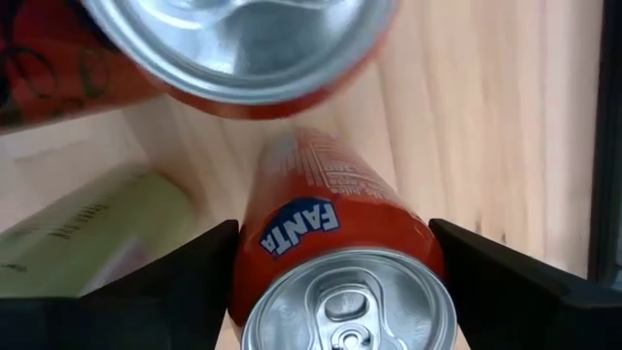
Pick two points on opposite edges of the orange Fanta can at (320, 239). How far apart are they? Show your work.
True span ≈ 5.1 cm
Endpoints: (242, 239), (434, 239)
Span in pixels = 434 - 242 = 192 px
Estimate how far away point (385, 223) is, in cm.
7.6
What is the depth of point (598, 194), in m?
0.206
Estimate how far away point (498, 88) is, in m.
0.187
